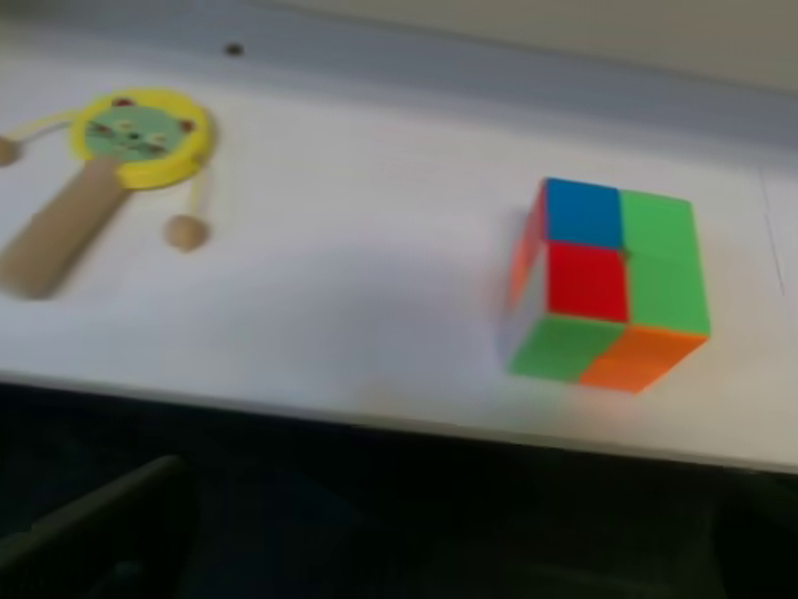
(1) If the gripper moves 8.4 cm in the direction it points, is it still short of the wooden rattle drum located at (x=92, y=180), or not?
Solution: yes
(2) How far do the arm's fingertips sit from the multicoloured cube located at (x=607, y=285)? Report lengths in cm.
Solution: 8.5
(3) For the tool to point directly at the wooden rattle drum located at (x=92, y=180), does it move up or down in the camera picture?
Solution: up
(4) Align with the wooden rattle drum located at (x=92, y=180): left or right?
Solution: left
